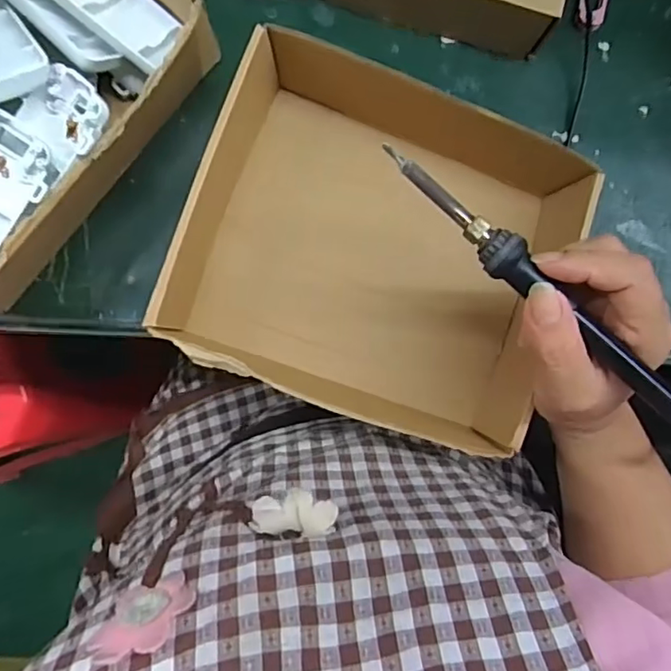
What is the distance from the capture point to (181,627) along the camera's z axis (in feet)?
0.772

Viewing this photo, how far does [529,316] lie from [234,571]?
170mm

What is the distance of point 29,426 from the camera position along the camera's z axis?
0.657 m

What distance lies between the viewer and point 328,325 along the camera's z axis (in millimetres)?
391

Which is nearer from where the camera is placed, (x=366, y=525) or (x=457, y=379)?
(x=366, y=525)

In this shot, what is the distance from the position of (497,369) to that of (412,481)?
0.322ft

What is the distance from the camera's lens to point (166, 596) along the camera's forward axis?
0.244 meters

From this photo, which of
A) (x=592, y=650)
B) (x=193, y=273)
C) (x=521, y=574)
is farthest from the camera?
(x=193, y=273)

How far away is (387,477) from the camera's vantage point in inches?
13.19

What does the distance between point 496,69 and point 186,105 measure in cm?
20.7

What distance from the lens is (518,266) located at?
0.258 meters

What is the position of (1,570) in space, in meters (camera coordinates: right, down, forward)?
(-0.568, 0.403, 1.086)

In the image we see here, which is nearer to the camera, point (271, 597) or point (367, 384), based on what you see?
point (271, 597)

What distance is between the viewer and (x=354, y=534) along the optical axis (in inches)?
10.78

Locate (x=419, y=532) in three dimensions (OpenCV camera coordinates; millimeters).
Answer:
(41, 93, 275)

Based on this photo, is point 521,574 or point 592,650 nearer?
point 592,650

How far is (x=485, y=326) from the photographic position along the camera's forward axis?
382 mm

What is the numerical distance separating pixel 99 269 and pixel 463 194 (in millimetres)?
240

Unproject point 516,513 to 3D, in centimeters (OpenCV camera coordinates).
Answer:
(9.8, 9.5, 30.4)

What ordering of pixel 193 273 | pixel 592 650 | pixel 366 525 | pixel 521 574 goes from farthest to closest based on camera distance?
1. pixel 193 273
2. pixel 366 525
3. pixel 521 574
4. pixel 592 650

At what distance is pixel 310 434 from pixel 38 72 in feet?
0.854

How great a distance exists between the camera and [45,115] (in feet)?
1.056

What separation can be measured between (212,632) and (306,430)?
0.197 metres
